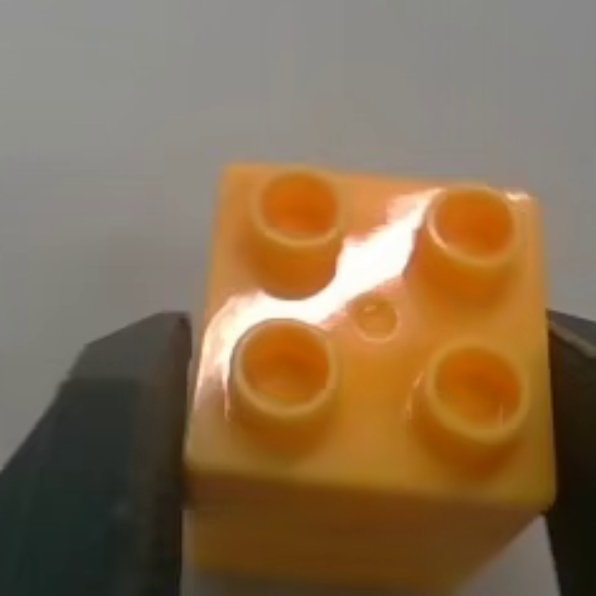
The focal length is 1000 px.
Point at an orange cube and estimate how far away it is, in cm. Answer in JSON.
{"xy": [375, 385], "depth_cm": 8.6}
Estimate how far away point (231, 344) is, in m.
0.089
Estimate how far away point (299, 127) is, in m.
0.133
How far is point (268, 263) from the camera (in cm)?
9.1
